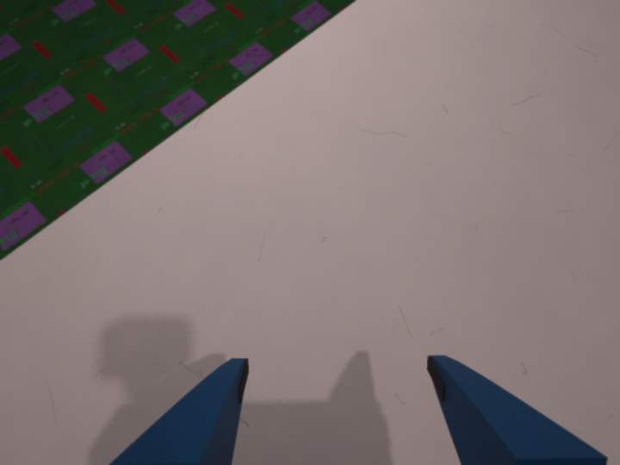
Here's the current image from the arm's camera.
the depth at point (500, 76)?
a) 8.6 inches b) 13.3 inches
b
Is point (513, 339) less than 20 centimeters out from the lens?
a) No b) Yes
a
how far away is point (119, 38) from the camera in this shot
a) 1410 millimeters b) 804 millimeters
a
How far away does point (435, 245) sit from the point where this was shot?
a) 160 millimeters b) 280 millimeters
b
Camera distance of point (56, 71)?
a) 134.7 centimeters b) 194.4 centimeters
a
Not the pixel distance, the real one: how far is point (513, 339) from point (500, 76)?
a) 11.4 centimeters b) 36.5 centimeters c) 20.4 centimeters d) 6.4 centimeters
c
